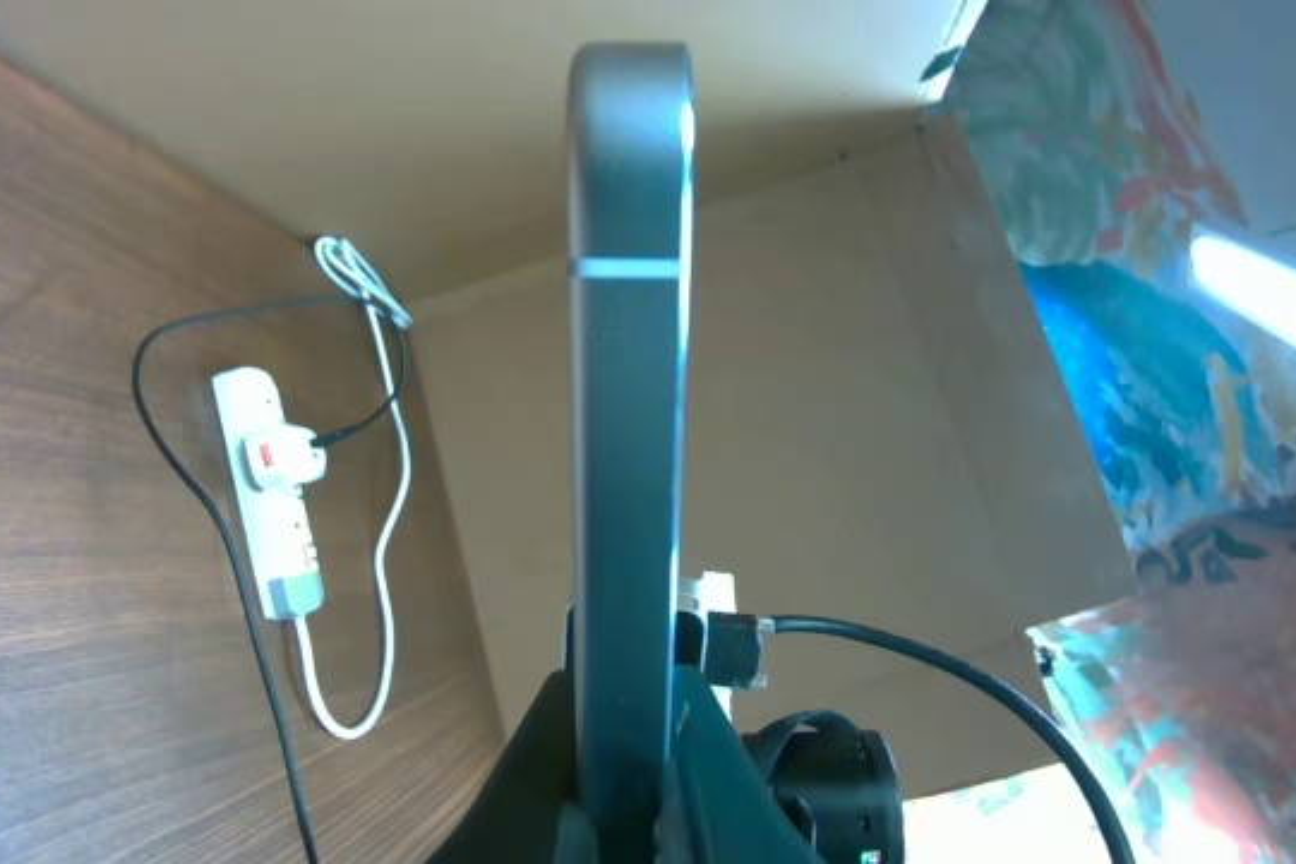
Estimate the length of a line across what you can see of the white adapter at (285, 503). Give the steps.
Actual span ≈ 20.1 cm
Edges: (259, 371), (307, 614)
Apparent span = √((307 − 259)² + (614 − 371)²) = 248 px
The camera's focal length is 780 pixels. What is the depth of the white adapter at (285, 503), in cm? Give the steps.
Depth = focal length × actual span / apparent span = 780 × 20.1 / 248 = 63.2 cm
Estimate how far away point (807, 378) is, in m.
0.958
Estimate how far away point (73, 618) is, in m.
0.436
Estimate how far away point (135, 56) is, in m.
0.541
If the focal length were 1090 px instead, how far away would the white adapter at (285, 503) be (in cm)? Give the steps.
Depth = focal length × actual span / apparent span = 1090 × 20.1 / 248 = 88.3 cm
